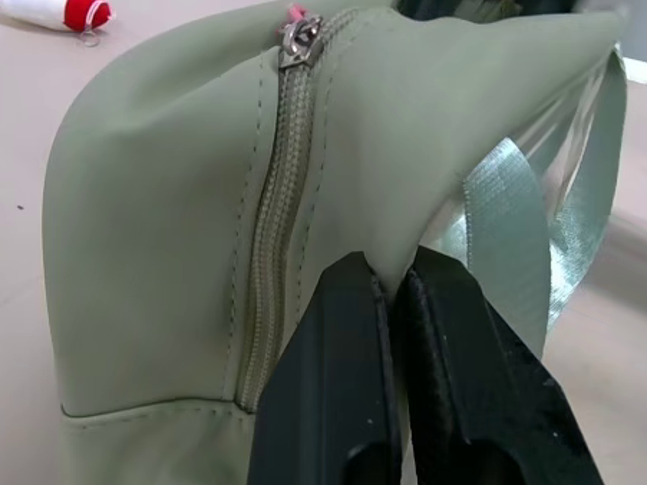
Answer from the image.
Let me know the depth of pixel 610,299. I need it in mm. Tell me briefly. Pixel 610,299 appears at a camera distance of 311 mm.
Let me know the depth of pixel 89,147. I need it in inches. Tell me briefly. Relative to the camera, pixel 89,147 sits at a depth of 4.4 in.
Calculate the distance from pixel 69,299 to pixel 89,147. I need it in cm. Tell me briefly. The 3D distance between pixel 69,299 and pixel 89,147 comes to 3.3 cm.
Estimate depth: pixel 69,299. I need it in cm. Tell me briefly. The distance from the camera to pixel 69,299 is 12.2 cm.
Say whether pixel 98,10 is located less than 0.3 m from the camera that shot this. no
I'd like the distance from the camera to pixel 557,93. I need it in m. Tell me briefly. Relative to the camera, pixel 557,93 sits at a depth of 0.105 m.
